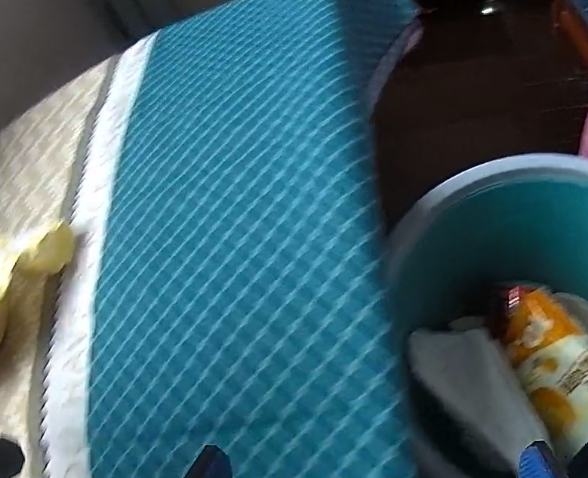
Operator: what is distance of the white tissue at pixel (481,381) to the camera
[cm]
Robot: 27.8
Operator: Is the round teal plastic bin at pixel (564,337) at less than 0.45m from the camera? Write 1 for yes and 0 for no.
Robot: 1
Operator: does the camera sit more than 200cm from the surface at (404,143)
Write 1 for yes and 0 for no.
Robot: 0
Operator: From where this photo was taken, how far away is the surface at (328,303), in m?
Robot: 0.221
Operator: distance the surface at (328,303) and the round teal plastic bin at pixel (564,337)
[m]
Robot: 0.181
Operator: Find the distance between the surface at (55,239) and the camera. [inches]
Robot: 12.4
